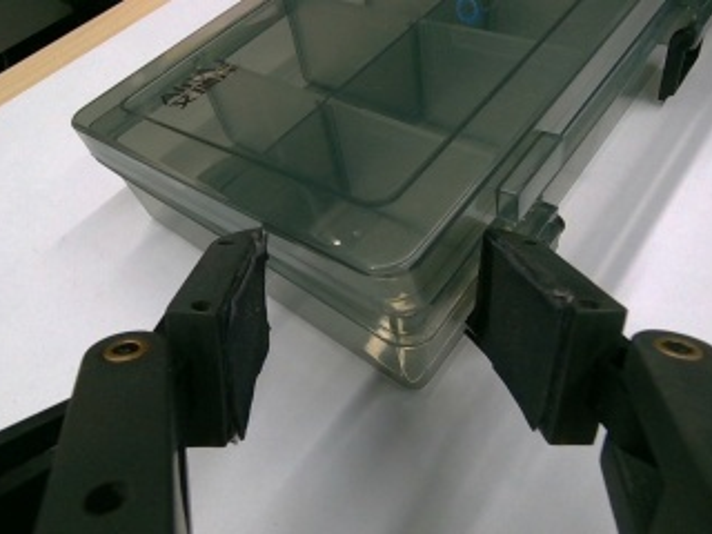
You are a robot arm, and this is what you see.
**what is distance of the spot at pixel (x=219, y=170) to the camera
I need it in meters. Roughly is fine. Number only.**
0.11

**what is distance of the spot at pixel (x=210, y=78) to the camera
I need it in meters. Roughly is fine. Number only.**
0.16

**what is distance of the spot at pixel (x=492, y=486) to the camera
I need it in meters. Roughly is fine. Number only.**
0.11

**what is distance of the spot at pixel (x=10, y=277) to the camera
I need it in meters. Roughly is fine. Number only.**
0.18

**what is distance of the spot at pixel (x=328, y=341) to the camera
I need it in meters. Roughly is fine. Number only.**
0.14

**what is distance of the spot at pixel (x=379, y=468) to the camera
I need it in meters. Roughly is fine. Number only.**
0.12

